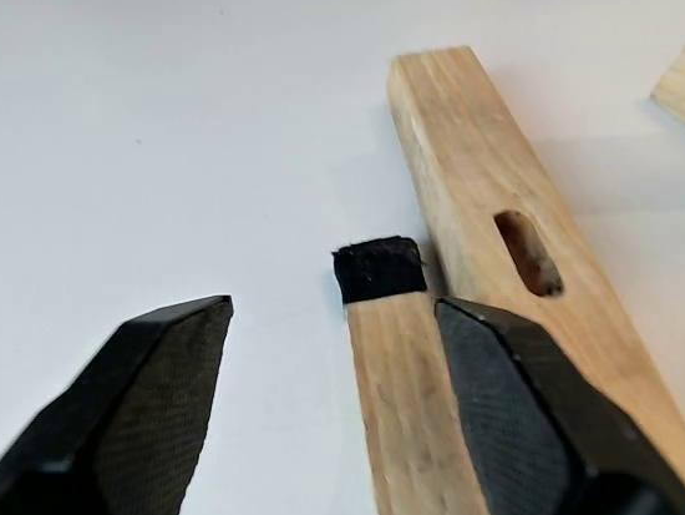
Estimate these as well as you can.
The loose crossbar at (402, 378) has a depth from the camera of 4 inches.
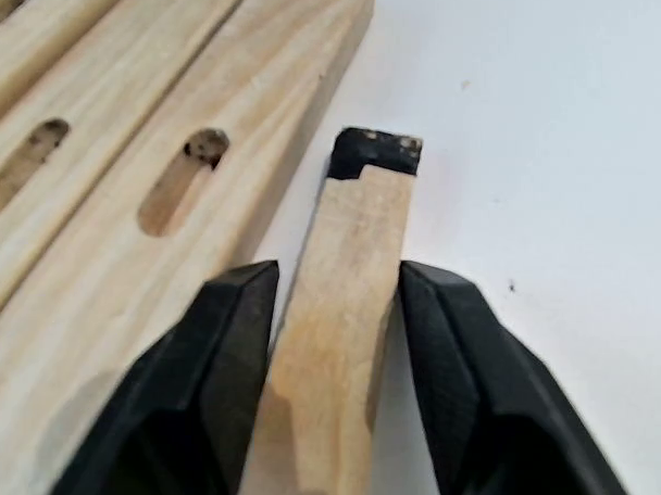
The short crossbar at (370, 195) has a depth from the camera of 4 inches.
